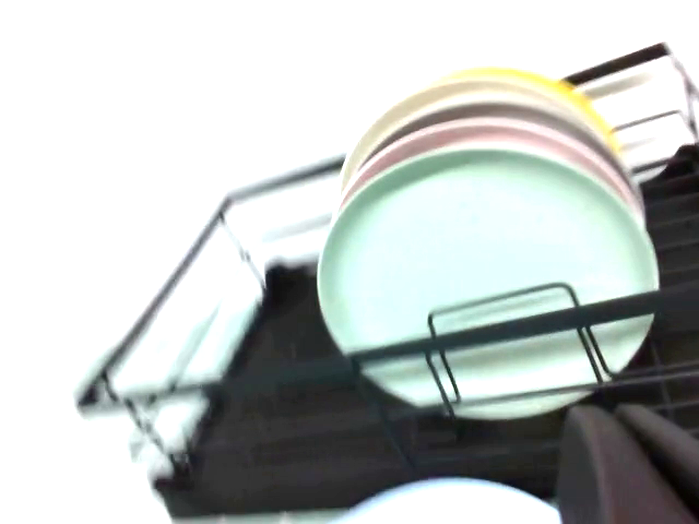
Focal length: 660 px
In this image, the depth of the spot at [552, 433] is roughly 0.40 meters.
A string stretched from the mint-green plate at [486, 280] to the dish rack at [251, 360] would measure 0.27 meters.
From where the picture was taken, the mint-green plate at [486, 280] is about 0.41 meters away.
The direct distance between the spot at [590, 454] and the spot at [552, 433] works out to 0.33 meters.
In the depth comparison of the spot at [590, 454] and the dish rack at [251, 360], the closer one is the spot at [590, 454].
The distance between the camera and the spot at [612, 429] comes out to 0.10 meters.
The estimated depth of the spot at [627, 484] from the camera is 0.09 meters.
